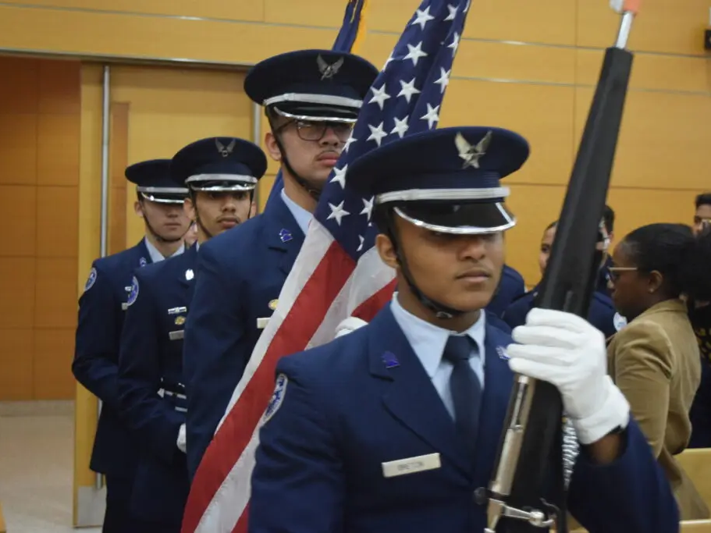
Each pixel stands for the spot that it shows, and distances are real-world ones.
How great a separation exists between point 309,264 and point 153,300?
120 cm

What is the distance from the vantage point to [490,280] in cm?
143

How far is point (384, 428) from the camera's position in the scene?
1.41 metres

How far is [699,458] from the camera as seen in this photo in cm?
326

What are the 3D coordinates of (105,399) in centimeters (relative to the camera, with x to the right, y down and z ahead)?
(-85, 45, 358)

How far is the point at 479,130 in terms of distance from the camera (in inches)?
58.1

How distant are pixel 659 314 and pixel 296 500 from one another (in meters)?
1.59

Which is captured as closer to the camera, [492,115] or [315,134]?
[315,134]

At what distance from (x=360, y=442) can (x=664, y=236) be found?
1637 mm

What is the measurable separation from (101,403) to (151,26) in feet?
6.41

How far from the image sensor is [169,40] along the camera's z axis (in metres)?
5.47

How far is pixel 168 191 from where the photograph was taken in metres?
3.96

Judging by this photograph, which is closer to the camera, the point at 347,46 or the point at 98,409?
the point at 347,46

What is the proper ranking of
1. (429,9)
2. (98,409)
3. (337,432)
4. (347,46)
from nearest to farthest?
(337,432), (429,9), (347,46), (98,409)

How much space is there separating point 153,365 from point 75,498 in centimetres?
252

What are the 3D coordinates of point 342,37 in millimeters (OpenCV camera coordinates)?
(-35, -605, 2785)

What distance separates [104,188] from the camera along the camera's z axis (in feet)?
17.8

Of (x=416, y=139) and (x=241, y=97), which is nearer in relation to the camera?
(x=416, y=139)

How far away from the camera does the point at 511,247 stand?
20.0 ft

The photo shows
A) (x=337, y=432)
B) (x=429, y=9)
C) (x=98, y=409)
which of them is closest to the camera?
(x=337, y=432)

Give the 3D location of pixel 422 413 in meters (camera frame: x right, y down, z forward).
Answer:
(0.09, 0.20, 1.42)

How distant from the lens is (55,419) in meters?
8.58

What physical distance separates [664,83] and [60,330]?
520cm
